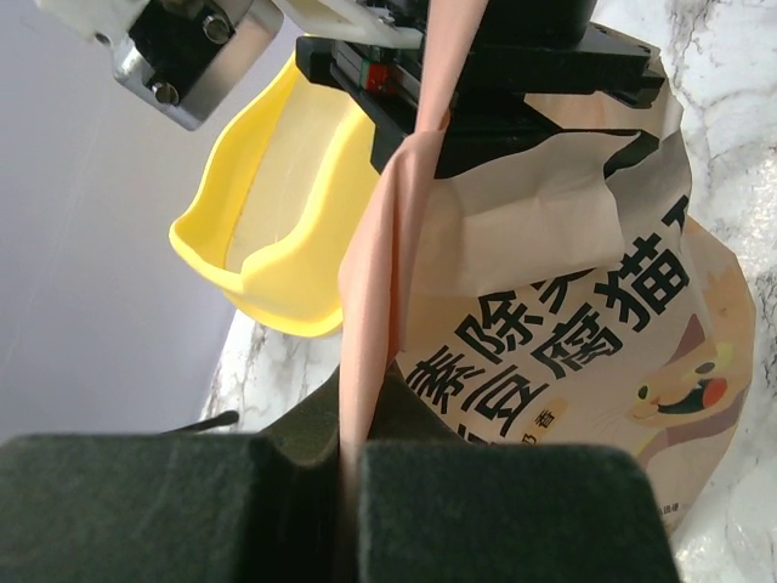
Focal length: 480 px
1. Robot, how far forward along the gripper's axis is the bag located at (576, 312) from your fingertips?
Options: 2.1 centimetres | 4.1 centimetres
2.1 centimetres
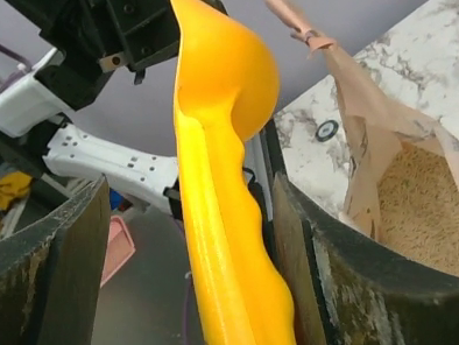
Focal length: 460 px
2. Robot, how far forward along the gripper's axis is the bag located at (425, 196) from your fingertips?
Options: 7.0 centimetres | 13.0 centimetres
13.0 centimetres
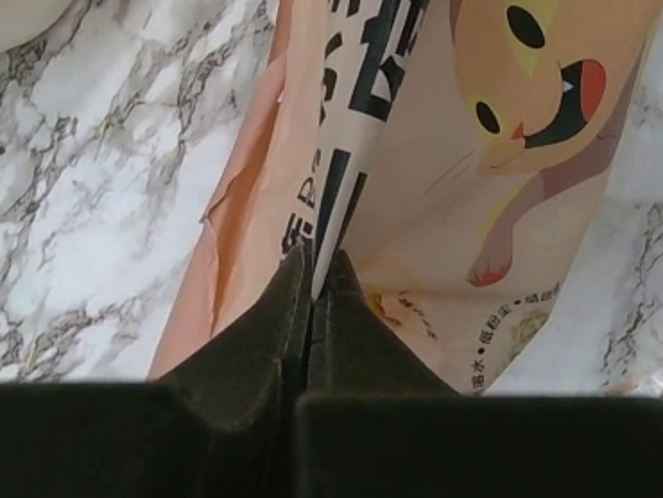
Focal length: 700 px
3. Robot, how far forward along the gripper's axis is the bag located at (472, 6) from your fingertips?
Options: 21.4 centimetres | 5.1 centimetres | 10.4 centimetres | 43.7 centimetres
5.1 centimetres
